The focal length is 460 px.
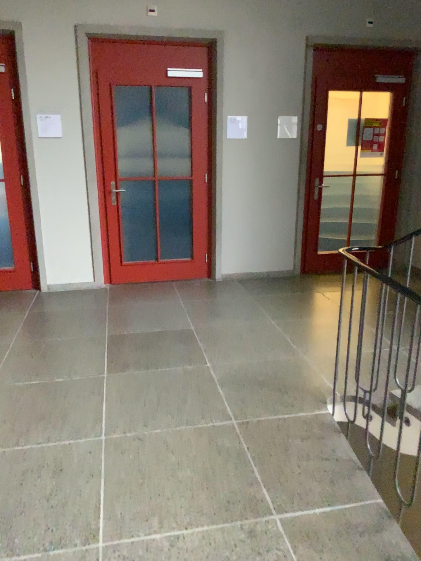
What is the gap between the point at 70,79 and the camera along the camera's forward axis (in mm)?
4305

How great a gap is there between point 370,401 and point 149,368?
4.64 ft

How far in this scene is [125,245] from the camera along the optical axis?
4.84 meters

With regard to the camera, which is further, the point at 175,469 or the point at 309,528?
the point at 175,469

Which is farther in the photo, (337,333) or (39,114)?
(39,114)

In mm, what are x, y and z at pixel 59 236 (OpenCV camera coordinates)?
(-1516, -380, 4645)

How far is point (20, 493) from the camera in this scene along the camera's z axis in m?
1.96

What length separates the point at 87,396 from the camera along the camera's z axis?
8.93 feet

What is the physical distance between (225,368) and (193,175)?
2394 millimetres

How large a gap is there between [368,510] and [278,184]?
3632 millimetres

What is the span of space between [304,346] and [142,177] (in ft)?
7.99

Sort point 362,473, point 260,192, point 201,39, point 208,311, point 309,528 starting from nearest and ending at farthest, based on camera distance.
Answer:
point 309,528
point 362,473
point 208,311
point 201,39
point 260,192

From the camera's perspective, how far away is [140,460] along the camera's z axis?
217 centimetres

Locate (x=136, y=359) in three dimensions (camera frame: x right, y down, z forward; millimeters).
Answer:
(-514, 593, 3213)

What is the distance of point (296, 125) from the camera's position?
4.82 m

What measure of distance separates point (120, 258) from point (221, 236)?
1092 mm

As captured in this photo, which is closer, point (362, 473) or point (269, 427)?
point (362, 473)

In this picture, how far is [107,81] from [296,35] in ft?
6.37

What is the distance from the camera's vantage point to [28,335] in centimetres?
360

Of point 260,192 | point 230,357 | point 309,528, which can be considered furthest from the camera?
point 260,192

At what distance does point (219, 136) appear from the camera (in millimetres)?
4711

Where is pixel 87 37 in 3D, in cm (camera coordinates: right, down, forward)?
(-113, -219, 426)

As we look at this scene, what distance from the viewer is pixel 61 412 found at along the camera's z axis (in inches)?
101
